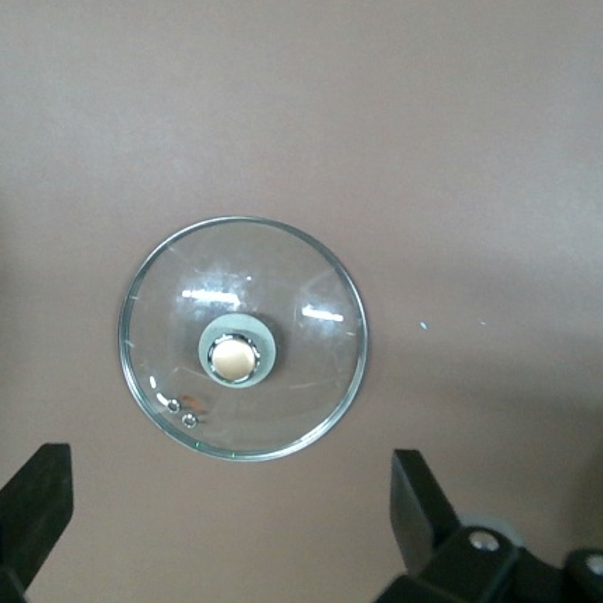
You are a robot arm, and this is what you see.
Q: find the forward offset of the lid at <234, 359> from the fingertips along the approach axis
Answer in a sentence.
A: Looking down the gripper's axis, the fingertips are behind the lid at <234, 359> by 30.5 centimetres.
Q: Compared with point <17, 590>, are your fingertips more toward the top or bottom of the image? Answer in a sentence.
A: The fingertips are closer to the top edge than point <17, 590>.
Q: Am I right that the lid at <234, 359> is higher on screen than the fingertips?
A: Yes.
